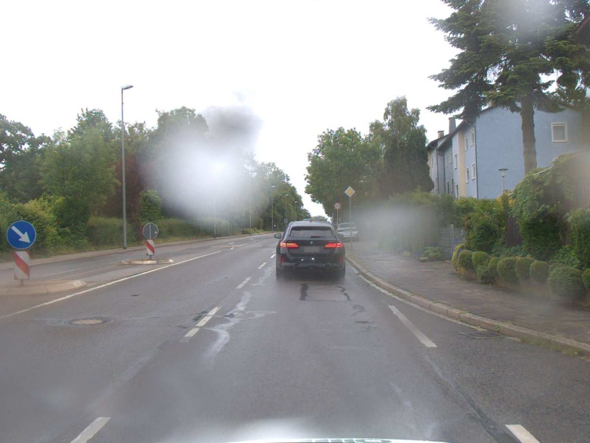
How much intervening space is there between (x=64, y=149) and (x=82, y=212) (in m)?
3.70

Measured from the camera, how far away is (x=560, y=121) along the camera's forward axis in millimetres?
46744

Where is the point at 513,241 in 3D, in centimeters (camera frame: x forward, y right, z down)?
(1345, 498, 45)

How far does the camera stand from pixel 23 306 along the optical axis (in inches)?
435

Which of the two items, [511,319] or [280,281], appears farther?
[280,281]

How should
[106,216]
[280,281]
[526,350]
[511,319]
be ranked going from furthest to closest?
[106,216]
[280,281]
[511,319]
[526,350]

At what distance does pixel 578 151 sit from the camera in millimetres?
10866

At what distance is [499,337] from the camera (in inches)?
311

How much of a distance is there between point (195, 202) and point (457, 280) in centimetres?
5441

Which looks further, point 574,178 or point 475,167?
point 475,167

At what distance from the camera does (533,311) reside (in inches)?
368

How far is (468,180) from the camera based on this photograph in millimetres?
51317

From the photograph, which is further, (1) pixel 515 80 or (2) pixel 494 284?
(1) pixel 515 80

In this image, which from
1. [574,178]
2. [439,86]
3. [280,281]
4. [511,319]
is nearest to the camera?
[511,319]

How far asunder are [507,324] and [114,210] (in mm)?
40238

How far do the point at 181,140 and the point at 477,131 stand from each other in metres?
32.5

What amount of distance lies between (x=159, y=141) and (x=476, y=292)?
60.9 meters

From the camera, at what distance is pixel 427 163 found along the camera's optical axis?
217 feet

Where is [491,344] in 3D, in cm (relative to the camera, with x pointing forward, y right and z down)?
(732, 244, 146)

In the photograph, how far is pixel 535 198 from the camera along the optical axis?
1121cm

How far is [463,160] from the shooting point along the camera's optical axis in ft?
170

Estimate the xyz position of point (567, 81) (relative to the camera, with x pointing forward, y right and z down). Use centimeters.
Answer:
(2303, 1070, -523)

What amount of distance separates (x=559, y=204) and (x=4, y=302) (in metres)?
11.4
